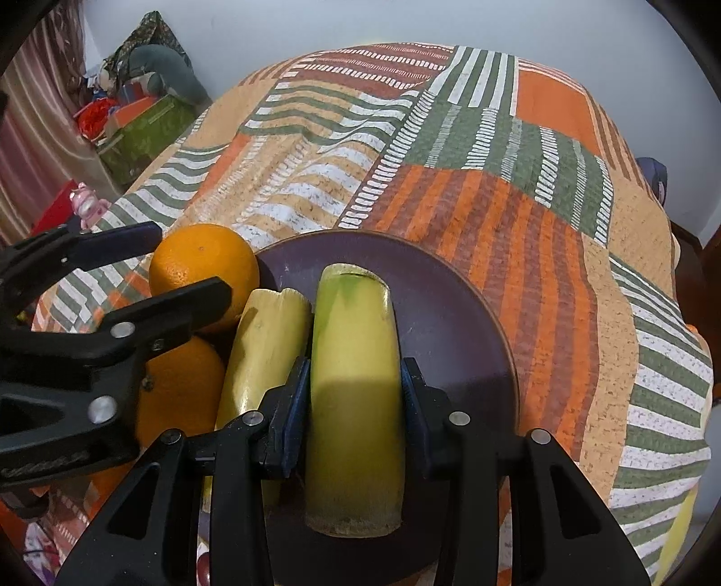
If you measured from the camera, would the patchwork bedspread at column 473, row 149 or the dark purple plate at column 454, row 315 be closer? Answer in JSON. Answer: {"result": "dark purple plate"}
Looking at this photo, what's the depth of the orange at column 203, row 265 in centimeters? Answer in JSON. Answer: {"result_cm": 12.1}
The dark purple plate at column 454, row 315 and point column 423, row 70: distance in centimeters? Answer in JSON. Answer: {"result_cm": 34.2}
